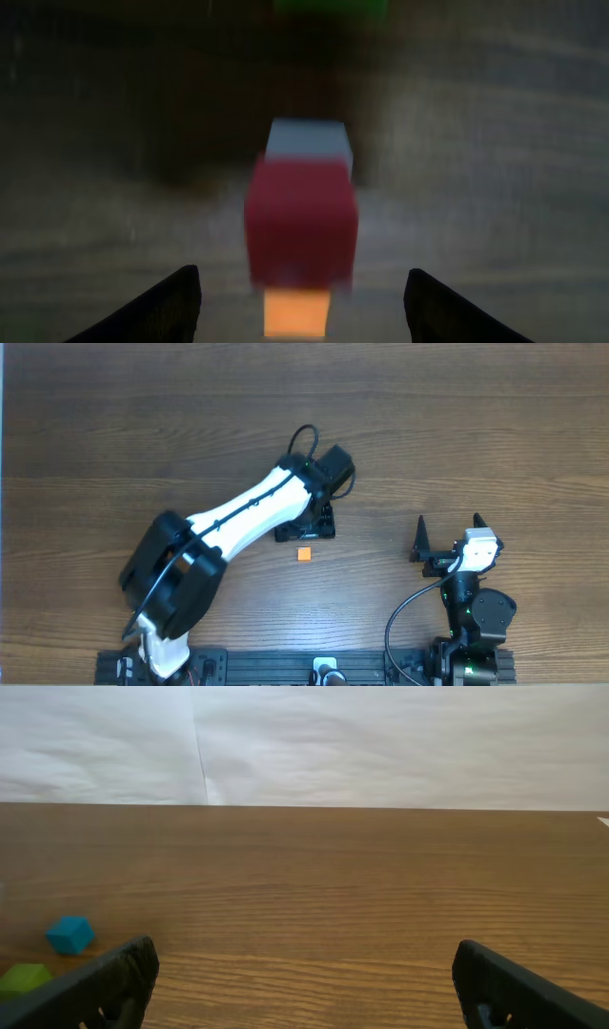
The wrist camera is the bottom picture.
EE-frame delta to the green cube at 26,977: 24 cm left / 14 cm down / 11 cm forward
remaining stroke from the jaw tips to the blue cube at 71,935: 16 cm
the blue cube at 71,935 left-right relation to gripper: left
